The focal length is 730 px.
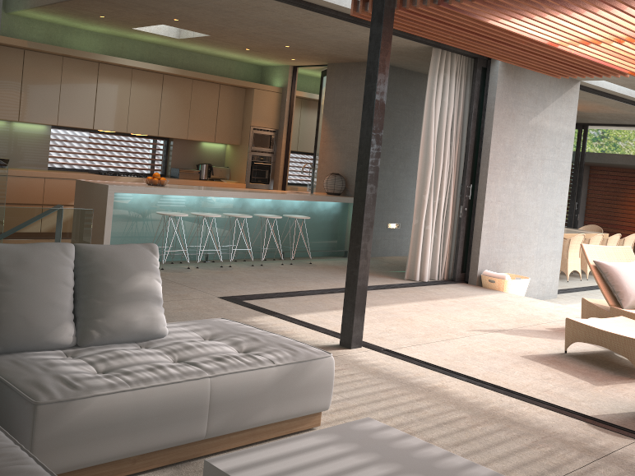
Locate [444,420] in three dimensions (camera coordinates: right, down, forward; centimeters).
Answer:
(71, 102, 416)

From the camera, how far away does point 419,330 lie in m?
6.51

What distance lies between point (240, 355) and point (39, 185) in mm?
6944

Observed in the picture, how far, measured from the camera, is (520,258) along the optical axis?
33.2 ft

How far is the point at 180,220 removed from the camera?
894 cm

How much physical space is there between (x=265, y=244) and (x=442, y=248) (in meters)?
2.38

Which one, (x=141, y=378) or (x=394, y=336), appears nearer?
(x=141, y=378)

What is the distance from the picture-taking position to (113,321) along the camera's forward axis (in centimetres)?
359

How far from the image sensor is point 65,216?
13.6 feet

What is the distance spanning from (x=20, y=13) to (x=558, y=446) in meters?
8.57

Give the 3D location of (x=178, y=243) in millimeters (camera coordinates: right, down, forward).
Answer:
(-1705, 67, 8980)

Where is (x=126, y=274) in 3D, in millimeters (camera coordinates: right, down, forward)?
(-956, 183, 3660)

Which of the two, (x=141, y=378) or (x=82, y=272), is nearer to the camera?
(x=141, y=378)

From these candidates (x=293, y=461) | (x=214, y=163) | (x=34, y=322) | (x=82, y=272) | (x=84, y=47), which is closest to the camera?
(x=293, y=461)

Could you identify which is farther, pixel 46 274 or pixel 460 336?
pixel 460 336

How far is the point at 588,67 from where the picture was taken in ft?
27.6

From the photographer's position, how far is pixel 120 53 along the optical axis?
10.7m

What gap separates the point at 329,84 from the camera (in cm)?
1136

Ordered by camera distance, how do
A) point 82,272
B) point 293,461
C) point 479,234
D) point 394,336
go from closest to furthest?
point 293,461
point 82,272
point 394,336
point 479,234

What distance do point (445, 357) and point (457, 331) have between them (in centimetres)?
99

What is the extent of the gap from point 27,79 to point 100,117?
1147 mm

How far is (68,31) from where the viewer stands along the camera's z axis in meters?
10.1

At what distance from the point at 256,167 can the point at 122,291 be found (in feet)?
28.0
